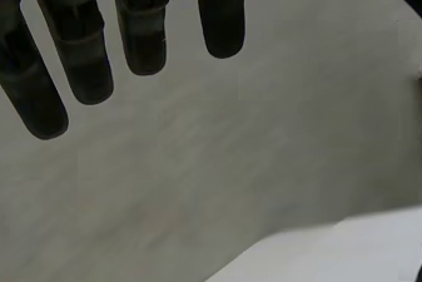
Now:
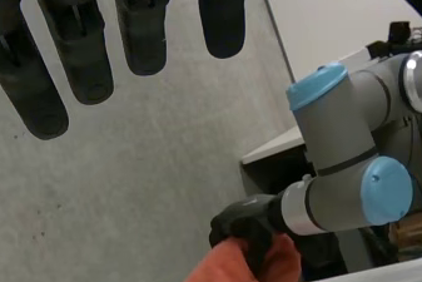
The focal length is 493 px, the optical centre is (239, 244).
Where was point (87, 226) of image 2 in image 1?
[261, 132]
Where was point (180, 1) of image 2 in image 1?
out of view
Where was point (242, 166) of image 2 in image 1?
[413, 80]
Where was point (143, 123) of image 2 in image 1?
[317, 30]
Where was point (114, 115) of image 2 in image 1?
[289, 22]
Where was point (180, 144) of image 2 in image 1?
[353, 53]
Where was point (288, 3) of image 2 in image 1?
out of view
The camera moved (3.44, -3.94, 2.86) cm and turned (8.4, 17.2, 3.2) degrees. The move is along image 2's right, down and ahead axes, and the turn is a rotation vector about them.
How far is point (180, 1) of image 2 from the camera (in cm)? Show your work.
Same point in image 1: out of view, so can't triangulate
Estimated depth ~ 163.2 cm
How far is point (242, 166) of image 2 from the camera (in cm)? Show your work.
Same point in image 1: (413, 80)
Lens distortion: small
Corrected for the turn = (413, 80) rotated by (-8.4, -17.2, -3.2) degrees = (248, 159)
Shift in y = 159 - 166 = -7 px, too small to triangulate
Estimated depth ~ 178.2 cm
